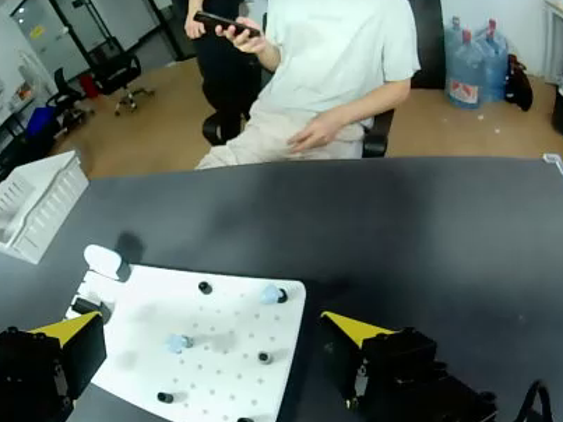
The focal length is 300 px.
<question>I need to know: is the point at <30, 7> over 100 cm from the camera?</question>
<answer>yes</answer>
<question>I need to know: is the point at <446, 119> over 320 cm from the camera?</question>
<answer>no</answer>
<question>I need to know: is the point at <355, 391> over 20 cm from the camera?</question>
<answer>no</answer>
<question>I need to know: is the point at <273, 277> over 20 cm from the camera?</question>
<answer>yes</answer>
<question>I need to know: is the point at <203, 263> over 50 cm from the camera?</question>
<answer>no</answer>
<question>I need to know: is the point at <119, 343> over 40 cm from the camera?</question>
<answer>no</answer>
